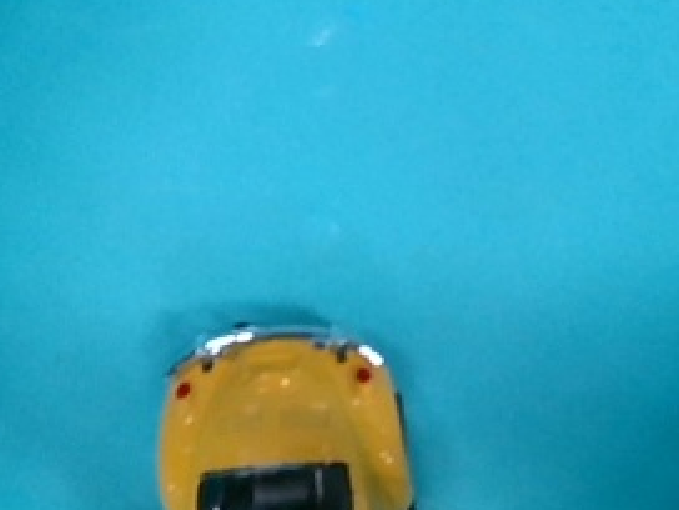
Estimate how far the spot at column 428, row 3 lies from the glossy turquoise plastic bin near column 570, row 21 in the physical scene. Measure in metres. 0.025 metres
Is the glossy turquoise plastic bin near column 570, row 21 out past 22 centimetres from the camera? no
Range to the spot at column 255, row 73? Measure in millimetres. 174 millimetres
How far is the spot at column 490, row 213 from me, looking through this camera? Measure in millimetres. 179 millimetres
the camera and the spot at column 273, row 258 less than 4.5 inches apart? no
